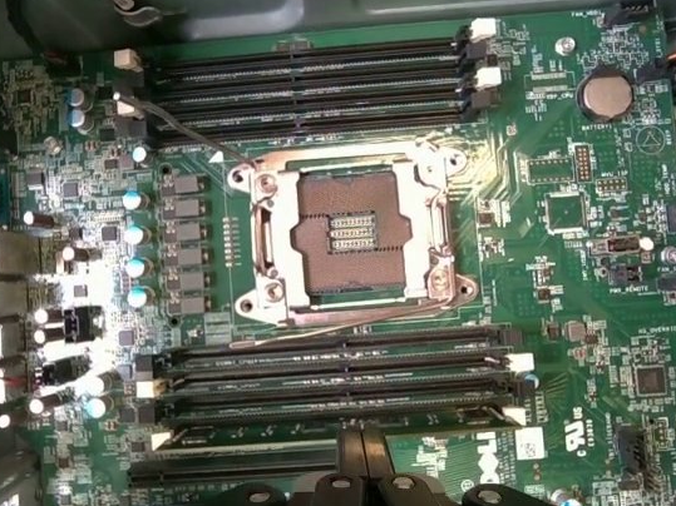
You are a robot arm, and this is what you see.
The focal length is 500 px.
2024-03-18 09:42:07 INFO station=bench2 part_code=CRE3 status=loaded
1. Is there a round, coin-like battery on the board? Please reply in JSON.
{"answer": "yes"}
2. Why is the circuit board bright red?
It isn't red; it's green.
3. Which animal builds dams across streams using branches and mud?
The beaver
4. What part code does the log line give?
CRE3
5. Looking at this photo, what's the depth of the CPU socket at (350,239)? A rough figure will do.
Somewhere near 8 inches.
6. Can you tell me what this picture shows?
A close view from above of a green computer circuit board with a metal-framed socket in the middle, rows of long dark slots on either side of it, and a dark gripper reaching in from the bottom edge.
